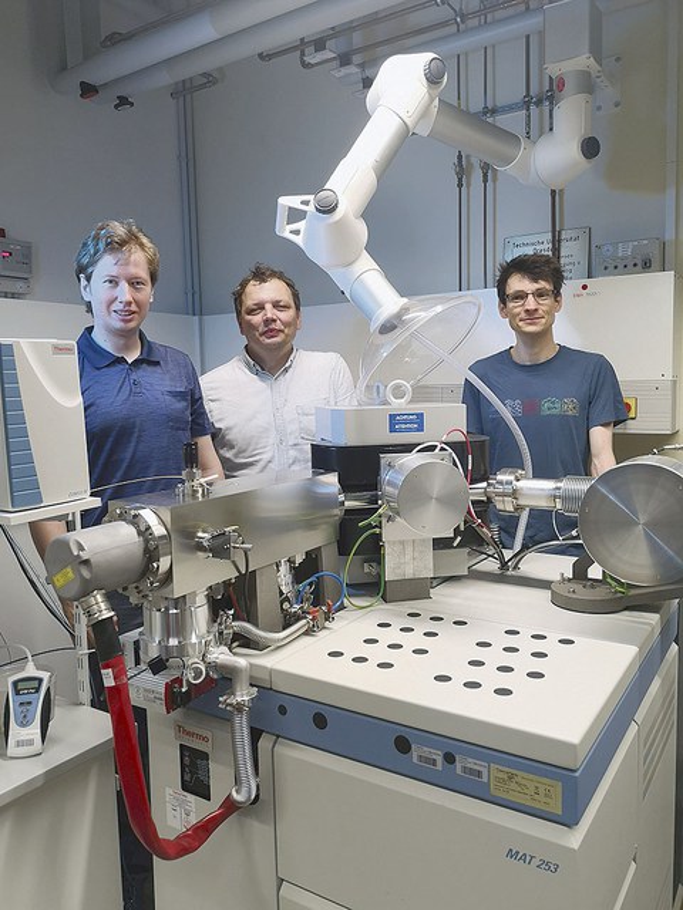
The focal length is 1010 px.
1. Measured side to side, is the stainless steel cylinder located at [96, 559] larger than 0.52 ft?
A) Yes
B) No
B
2. how long the electrical outlet box located at [628, 256] in real life
A) 0.7 ft
B) 1.5 ft
A
3. Let's figure out how wide the metal tube connector located at [535, 492] is.
A) 0.4 ft
B) 0.2 ft
C) 1.7 ft
D) 0.8 ft
B
4. How far does the metal tube connector located at [535, 492] extend at its longest?
A) 0.2 ft
B) 0.7 ft
C) 0.4 ft
B
5. camera to the metal tube connector located at [535, 492] distance pls
A) 3.5 ft
B) 6.2 ft
B
6. Find which of the stainless steel cylinder located at [96, 559] and the electrical outlet box located at [628, 256] lies farther from the camera.
A) the stainless steel cylinder
B) the electrical outlet box
B
